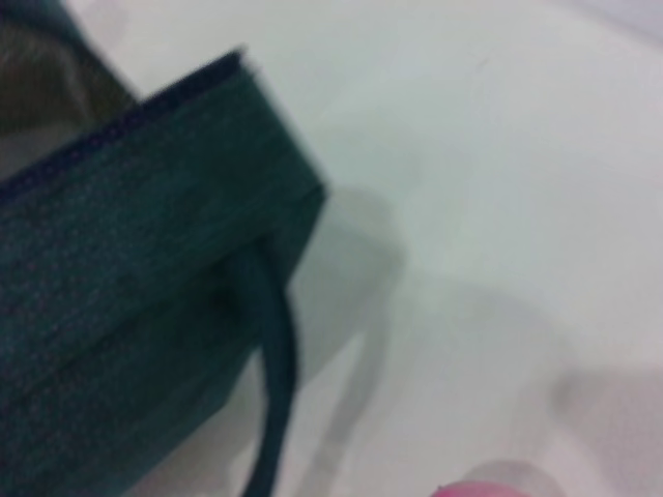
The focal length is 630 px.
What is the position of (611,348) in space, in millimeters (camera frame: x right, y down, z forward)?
(130, 46, 302)

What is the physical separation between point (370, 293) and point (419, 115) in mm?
124

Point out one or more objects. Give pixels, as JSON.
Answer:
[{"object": "bag", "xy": [115, 260]}]

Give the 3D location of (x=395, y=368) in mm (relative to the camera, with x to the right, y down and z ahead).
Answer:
(29, 59, 318)

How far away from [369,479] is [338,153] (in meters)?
0.193

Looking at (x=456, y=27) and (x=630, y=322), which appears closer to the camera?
(x=630, y=322)

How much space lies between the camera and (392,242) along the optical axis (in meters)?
0.352

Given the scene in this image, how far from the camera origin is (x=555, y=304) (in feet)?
1.043

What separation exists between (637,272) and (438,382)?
11.5cm

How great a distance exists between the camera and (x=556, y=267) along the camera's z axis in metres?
0.327

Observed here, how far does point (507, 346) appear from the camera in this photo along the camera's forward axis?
31.2 centimetres

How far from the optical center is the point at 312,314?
341 millimetres

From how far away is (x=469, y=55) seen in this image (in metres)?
0.409

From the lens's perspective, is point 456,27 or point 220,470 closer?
point 220,470

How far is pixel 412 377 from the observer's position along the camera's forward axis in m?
0.313

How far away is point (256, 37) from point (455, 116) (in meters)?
0.166

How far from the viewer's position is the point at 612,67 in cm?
39.1
